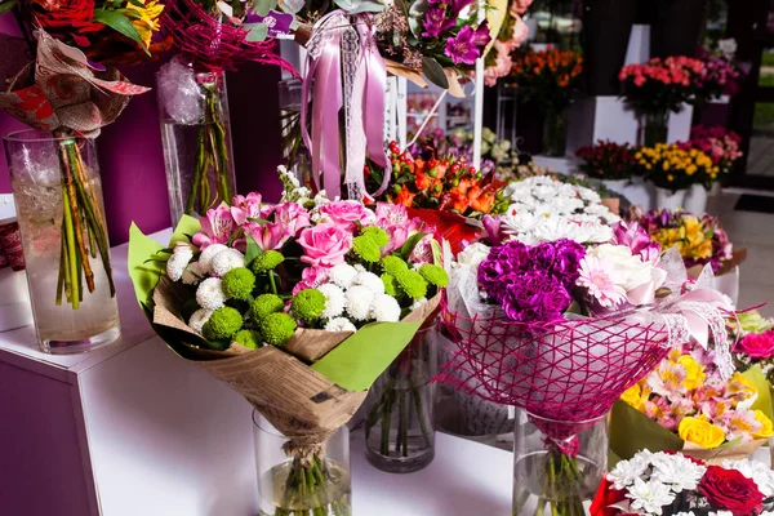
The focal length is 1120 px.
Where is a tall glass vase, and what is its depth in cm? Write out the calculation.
Location: (195, 138)
Opposite edges: (188, 63), (201, 214)
Apparent size = sqrt((201 - 188)**2 + (214 - 63)**2) = 152 px
Actual size ~ 22.5 cm
Distance = focal length * actual size / apparent size = 1120 * 22.5 / 152 = 165.8 cm
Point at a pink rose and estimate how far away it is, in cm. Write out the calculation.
Location: (347, 214)
Opposite edges: (320, 209), (376, 218)
Apparent size = sqrt((376 - 320)**2 + (218 - 209)**2) = 57 px
Actual size ~ 7.2 cm
Distance = focal length * actual size / apparent size = 1120 * 7.2 / 57 = 141.5 cm
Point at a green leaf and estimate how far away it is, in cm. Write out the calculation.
Location: (118, 23)
Opposite edges: (94, 9), (143, 44)
Apparent size = sqrt((143 - 94)**2 + (44 - 9)**2) = 60 px
Actual size ~ 7.2 cm
Distance = focal length * actual size / apparent size = 1120 * 7.2 / 60 = 134.4 cm
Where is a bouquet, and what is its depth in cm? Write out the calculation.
Location: (690, 410)
Opposite edges: (613, 410), (770, 412)
Apparent size = sqrt((770 - 613)**2 + (412 - 410)**2) = 157 px
Actual size ~ 24.1 cm
Distance = focal length * actual size / apparent size = 1120 * 24.1 / 157 = 171.9 cm
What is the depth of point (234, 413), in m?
1.70
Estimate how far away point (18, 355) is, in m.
1.48
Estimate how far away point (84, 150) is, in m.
1.44
